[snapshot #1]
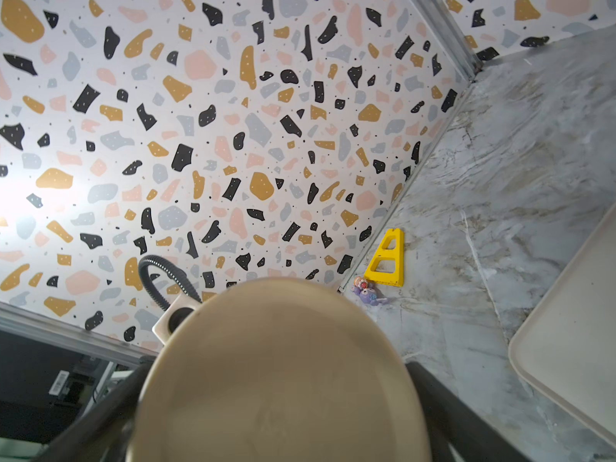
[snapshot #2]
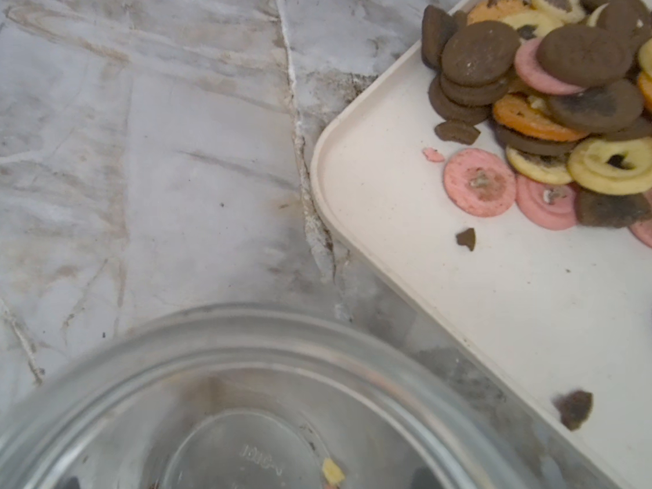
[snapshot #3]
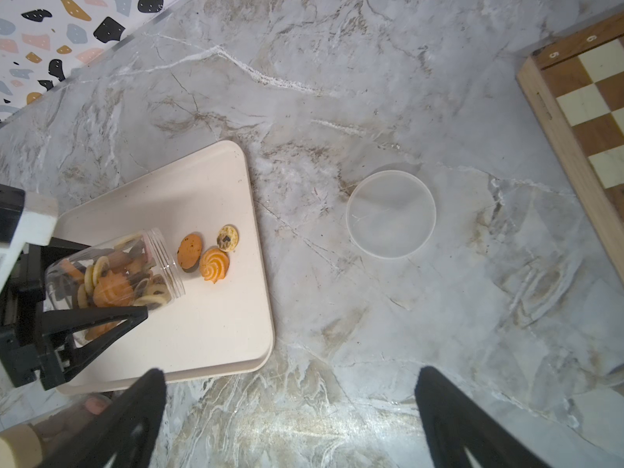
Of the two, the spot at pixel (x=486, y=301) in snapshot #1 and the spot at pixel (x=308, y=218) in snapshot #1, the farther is the spot at pixel (x=308, y=218) in snapshot #1.
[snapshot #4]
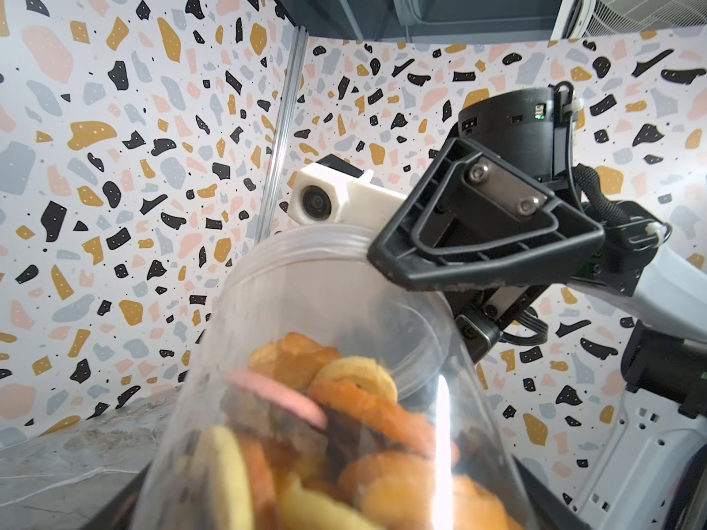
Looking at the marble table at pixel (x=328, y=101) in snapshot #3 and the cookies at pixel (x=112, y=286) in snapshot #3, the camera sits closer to the cookies.
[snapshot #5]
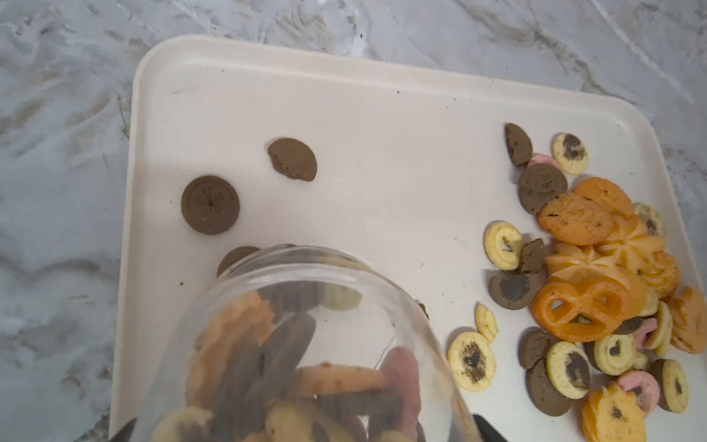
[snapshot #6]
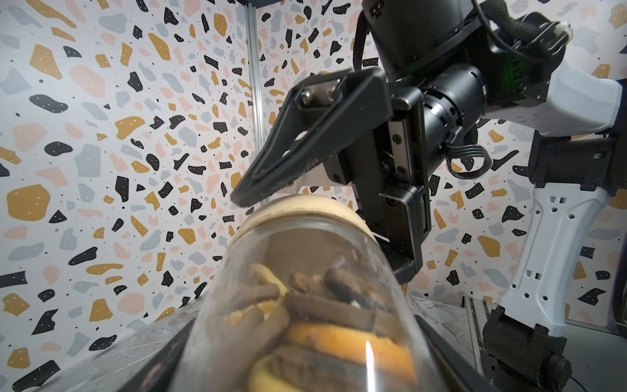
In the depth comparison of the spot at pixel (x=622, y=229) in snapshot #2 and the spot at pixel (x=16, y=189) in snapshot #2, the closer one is the spot at pixel (x=16, y=189) in snapshot #2.
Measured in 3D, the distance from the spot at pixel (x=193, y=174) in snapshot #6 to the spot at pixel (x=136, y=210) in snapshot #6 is 17.8 centimetres.
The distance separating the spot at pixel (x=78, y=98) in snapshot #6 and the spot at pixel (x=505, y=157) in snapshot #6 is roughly 98.9 centimetres.
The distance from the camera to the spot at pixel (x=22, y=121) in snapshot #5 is 15.1 centimetres.
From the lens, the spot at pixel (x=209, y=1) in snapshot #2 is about 21.0 centimetres away.
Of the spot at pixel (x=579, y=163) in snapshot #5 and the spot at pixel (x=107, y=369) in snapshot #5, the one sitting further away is the spot at pixel (x=579, y=163) in snapshot #5.
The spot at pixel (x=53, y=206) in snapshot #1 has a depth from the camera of 45.9 centimetres.
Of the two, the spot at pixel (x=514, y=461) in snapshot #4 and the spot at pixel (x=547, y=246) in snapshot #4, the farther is the spot at pixel (x=547, y=246) in snapshot #4.
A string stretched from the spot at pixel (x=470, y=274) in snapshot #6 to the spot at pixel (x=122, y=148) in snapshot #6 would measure 96.9 centimetres.
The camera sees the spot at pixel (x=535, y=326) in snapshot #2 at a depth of 17.1 centimetres.
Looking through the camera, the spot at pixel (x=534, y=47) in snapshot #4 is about 69.3 centimetres away.
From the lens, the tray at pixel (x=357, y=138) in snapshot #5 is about 21.7 centimetres away.
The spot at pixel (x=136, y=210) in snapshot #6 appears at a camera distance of 56.4 centimetres.
